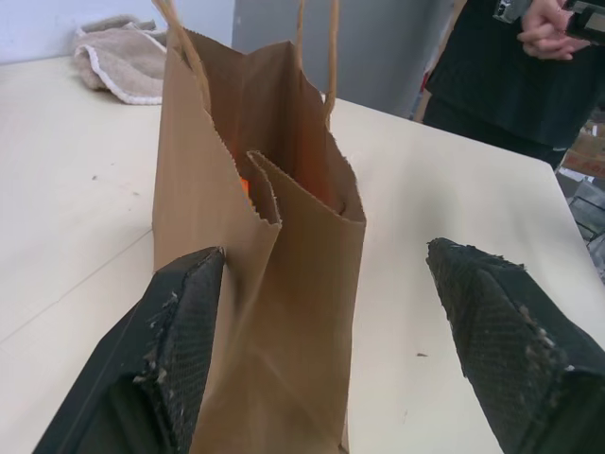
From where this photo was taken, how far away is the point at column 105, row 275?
approx. 10.2 inches
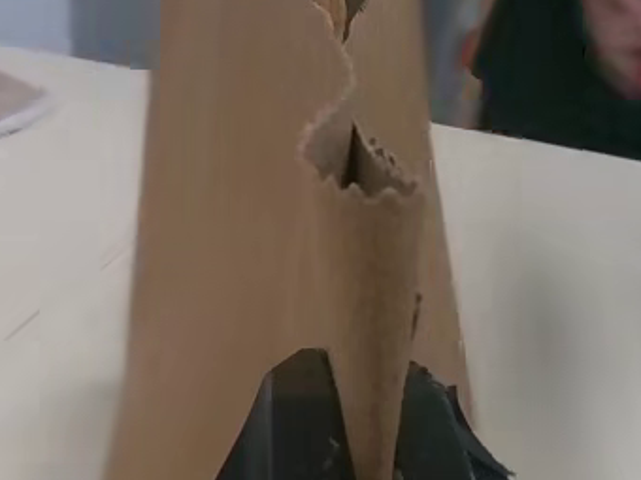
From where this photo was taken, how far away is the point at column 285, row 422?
approx. 2.7 inches
